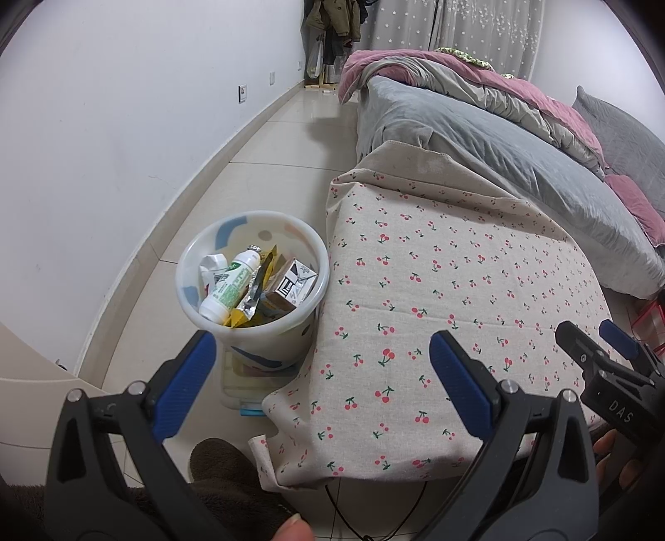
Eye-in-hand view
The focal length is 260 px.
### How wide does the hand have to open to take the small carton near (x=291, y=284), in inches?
1.6 inches

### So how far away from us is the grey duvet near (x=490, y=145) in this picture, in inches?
13.5 inches

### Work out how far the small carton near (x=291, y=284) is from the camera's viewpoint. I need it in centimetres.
26.6 centimetres

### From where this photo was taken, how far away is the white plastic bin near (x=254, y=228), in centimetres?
35.9 centimetres

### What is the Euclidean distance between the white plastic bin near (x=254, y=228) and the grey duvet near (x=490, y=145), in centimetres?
42.3 centimetres

